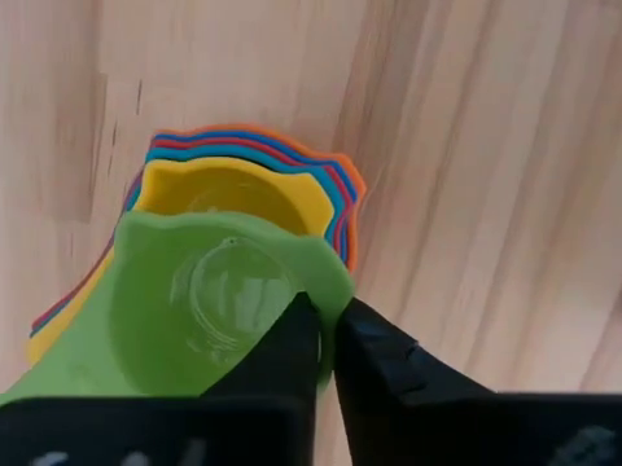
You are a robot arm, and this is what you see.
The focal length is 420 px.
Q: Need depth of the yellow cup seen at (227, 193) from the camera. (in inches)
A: Maybe 5.4 in.
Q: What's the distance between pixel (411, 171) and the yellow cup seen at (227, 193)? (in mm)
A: Straight line: 92 mm.
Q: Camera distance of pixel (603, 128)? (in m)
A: 0.184 m or so.
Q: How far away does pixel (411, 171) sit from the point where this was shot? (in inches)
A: It's about 7.6 in away.
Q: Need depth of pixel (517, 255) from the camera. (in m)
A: Looks like 0.199 m.
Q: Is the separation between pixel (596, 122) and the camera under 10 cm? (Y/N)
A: N
